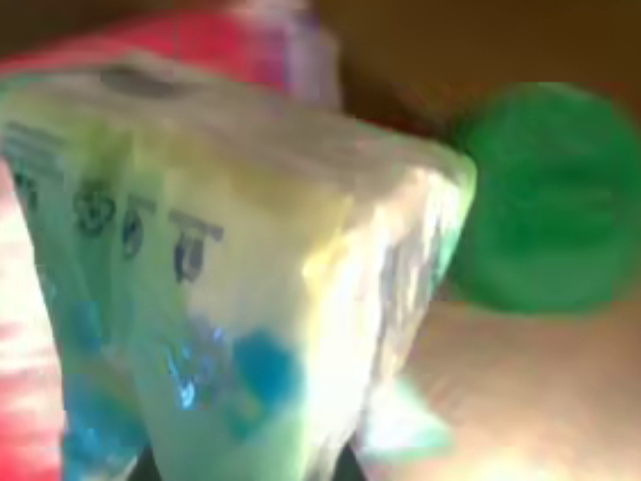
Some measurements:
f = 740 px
Q: Is the gap between the camera and the green round lid at pixel (555,201) smaller than 48 centimeters?
A: yes
Q: distance from camera to the soft packet at pixel (226,292)?
A: Looks like 6.6 centimeters.
Q: What's the distance to the surface at (19,372) from the camera position?
A: Around 18.6 centimeters.
Q: So is the surface at (284,55) further from the camera than 20 centimeters, would you say?
A: yes
Q: closer one? the surface at (605,204) / the surface at (103,320)
A: The surface at (103,320) is nearer.
Q: How far does the camera sit from the surface at (199,418)?
A: Maybe 6.9 centimeters.
Q: Estimate the distance between the camera and the surface at (411,393).
A: It's 29.0 centimeters away.
